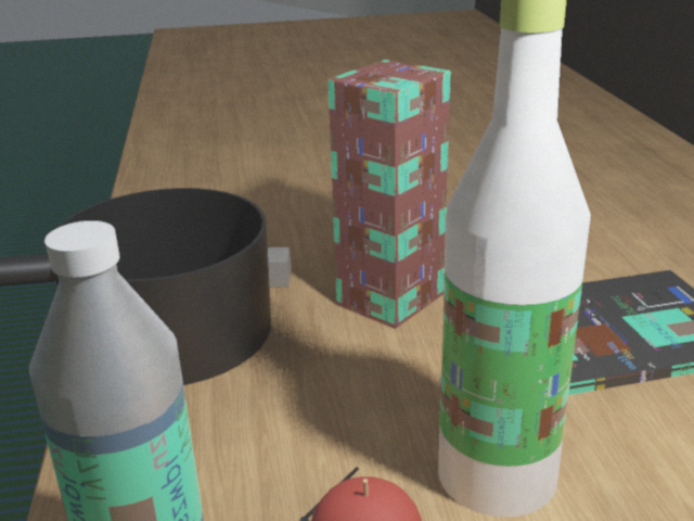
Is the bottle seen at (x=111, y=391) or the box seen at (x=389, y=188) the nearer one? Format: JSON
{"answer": "bottle"}
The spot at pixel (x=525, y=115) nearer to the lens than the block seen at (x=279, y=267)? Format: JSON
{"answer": true}
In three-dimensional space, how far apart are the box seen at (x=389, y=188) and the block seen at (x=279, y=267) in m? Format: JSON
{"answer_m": 0.161}
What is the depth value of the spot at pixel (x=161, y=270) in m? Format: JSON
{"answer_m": 0.746}
